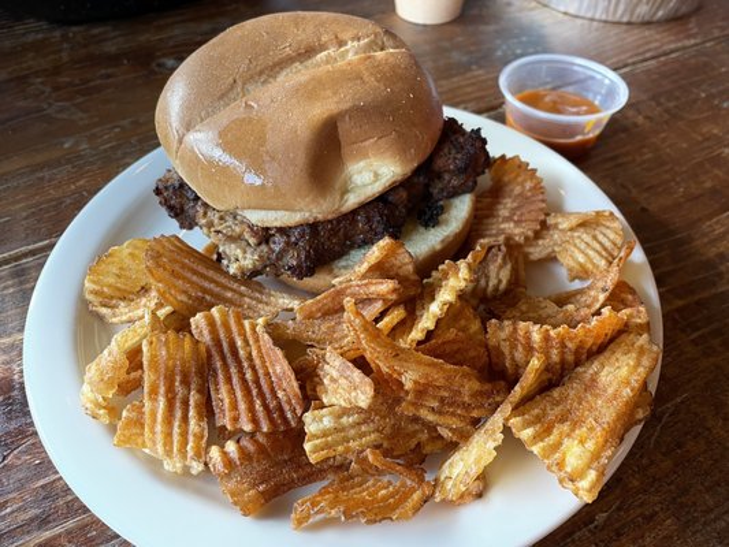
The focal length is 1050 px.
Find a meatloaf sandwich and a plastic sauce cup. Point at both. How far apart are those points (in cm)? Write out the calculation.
Meatloaf sandwich: at (313, 149), depth ~ 38.7 cm
Plastic sauce cup: at (565, 81), depth ~ 56.7 cm
Gap in the image plane ~ 14.0 cm
Depth gap = 56.7 - 38.7 = 18.0 cm
Distance = sqrt(gap in the image plane**2 + depth gap**2) = sqrt(14.0**2 + 18.0**2) = 22.8 cm
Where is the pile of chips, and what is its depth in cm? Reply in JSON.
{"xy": [376, 363], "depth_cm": 35.7}
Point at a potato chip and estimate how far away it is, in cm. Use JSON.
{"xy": [588, 415], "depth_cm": 35.2}
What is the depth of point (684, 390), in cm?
41.4
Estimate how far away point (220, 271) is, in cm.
41.6
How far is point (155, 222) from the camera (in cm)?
46.3
